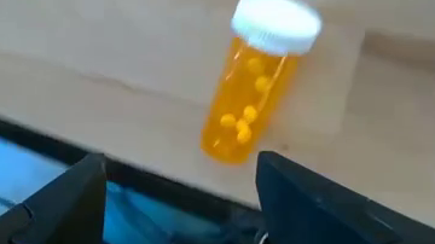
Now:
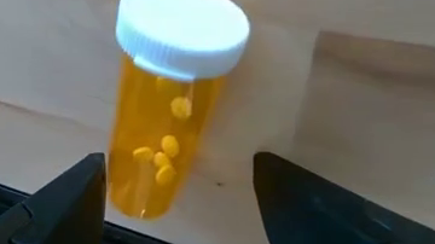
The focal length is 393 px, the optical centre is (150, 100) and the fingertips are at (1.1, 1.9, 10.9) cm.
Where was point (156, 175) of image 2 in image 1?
[237, 136]
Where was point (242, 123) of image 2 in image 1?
[306, 98]
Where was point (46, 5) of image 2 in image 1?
[172, 10]
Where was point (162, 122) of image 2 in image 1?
[246, 95]
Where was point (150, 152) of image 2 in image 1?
[233, 120]
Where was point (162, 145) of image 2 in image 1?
[244, 113]
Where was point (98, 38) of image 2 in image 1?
[207, 36]
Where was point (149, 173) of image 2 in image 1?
[232, 134]
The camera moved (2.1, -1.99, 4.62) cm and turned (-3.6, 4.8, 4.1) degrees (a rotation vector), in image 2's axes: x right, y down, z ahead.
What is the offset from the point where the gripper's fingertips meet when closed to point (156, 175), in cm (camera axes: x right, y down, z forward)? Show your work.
Same point in image 1: (237, 136)
Lens distortion: small
With the camera's turn undone = (237, 136) rotated by (3.6, -4.8, -4.1) degrees = (204, 106)
Parallax in y = 106 - 175 = -69 px
Pixels from centre = 106 - 100 = 6 px
Depth = (focal length · move down - pixels from centre · move ahead) / parallax = (393 · (-1.99) - 6 · 4.62) / (-69) = (-782.07 - 27.72) / (-69) = -809.79 / (-69) = 11.7 cm
Right of the camera = (x - centre x) · depth / focal length = (156 - 150) · 11.7 / 393 = 0.2 cm
Down from the camera = (y - centre y) · depth / focal length = (175 - 100) · 11.7 / 393 = 2.2 cm
Offset = (right, down, depth) - fingertips = (0.2, 2.2, 11.7) - (1.1, 1.9, 10.9) = (-0.9, 0.3, 0.8) cm
Between the fingers? maybe
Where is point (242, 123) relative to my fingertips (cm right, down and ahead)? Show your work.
Same point in image 1: (306, 98)
Lens distortion: small
With the camera's turn undone = (306, 98) rotated by (3.6, -4.8, -4.1) degrees = (268, 64)
Parallax in y = 64 - 123 = -59 px
Pixels from centre = 64 - 100 = -36 px
Depth = (focal length · move down - pixels from centre · move ahead) / parallax = (393 · (-1.99) - (-36) · 4.62) / (-59) = (-782.07 - (-166.32)) / (-59) = -615.75 / (-59) = 10.4 cm
Right of the camera = (x - centre x) · depth / focal length = (242 - 150) · 10.4 / 393 = 2.4 cm
Down from the camera = (y - centre y) · depth / focal length = (123 - 100) · 10.4 / 393 = 0.6 cm
Offset = (right, down, depth) - fingertips = (2.4, 0.6, 10.4) - (1.1, 1.9, 10.9) = (1.3, -1.3, -0.5) cm
Between the fingers? maybe
